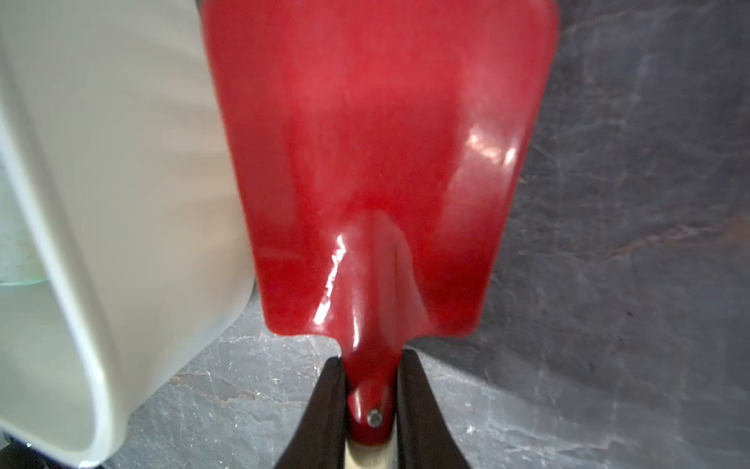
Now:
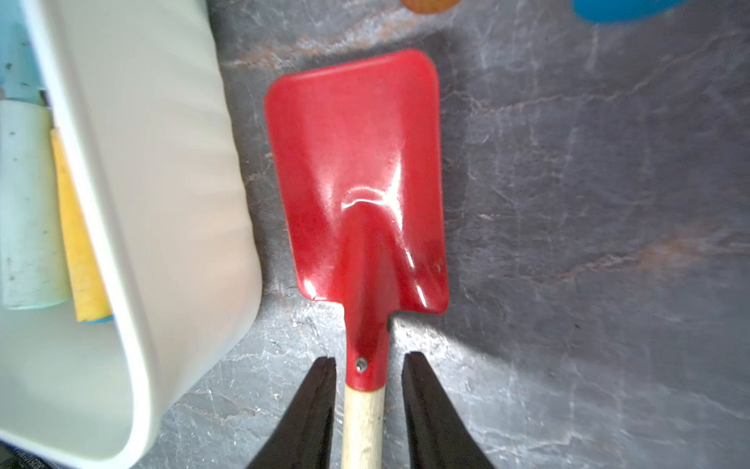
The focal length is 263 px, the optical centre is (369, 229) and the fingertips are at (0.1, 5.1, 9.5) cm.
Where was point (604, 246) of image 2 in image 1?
[675, 214]
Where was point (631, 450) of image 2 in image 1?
[686, 460]
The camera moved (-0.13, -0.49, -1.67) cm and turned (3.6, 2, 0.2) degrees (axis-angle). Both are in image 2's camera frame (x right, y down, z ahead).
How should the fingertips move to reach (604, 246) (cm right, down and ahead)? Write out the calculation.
Same point in image 1: (675, 214)
Lens distortion: small
Without the rotation = (675, 214) rotated by (-3.6, -2, -0.2) degrees = (654, 230)
Parallax in x = 654 - 604 = 50 px
Pixels from centre = 654 - 369 = 285 px
Depth = (focal length * move right - pixels from centre * move ahead) / parallax = (263 * (-0.13) - 285 * (-1.67)) / 50 = (-34.19 - (-475.95)) / 50 = 441.76 / 50 = 8.8 cm
Right of the camera = (x - centre x) * depth / focal length = (604 - 369) * 8.8 / 263 = 7.9 cm
Down from the camera = (y - centre y) * depth / focal length = (246 - 229) * 8.8 / 263 = 0.6 cm
From the fingertips = (right, down, depth) - fingertips = (7.9, 0.6, 8.8) - (0.1, 5.1, 9.5) = (7.8, -4.5, -0.7) cm
Between the fingers? no
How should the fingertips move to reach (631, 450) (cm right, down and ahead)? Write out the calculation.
Same point in image 1: (686, 460)
Lens distortion: small
Without the rotation = (686, 460) rotated by (-3.6, -2, -0.2) degrees = (683, 479)
Parallax in x = 683 - 631 = 52 px
Pixels from centre = 683 - 369 = 314 px
Depth = (focal length * move right - pixels from centre * move ahead) / parallax = (263 * (-0.13) - 314 * (-1.67)) / 52 = (-34.19 - (-524.38)) / 52 = 490.19 / 52 = 9.4 cm
Right of the camera ≈ 9.4 cm
Down from the camera ≈ 7.4 cm
From the fingertips = (right, down, depth) - fingertips = (9.4, 7.4, 9.4) - (0.1, 5.1, 9.5) = (9.3, 2.3, -0.1) cm
Between the fingers? no
